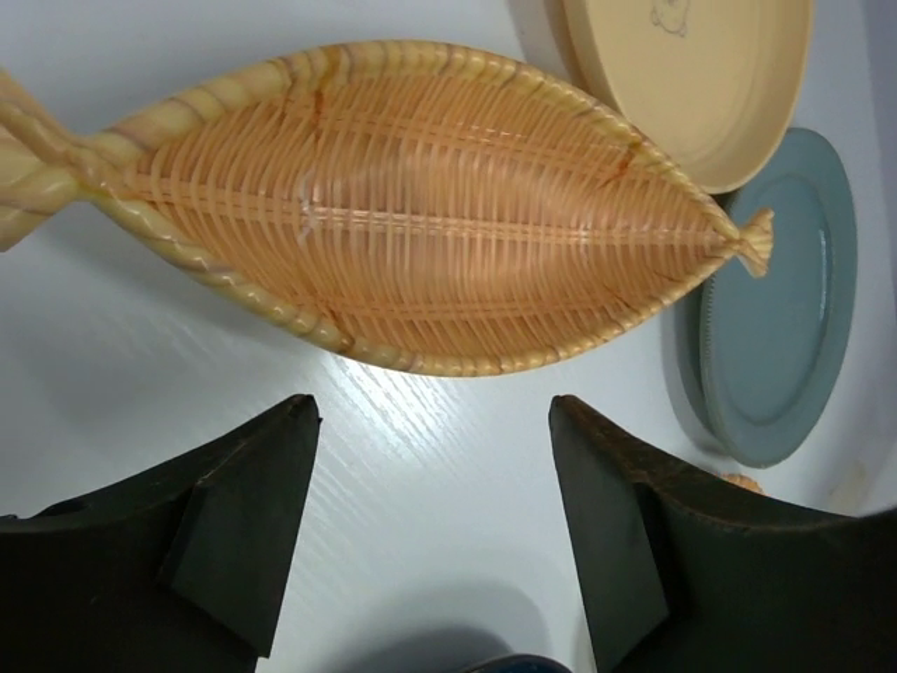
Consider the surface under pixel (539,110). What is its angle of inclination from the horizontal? 35°
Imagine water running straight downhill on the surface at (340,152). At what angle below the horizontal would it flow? 34°
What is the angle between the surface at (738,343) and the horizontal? 2°
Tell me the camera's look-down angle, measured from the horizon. 54°
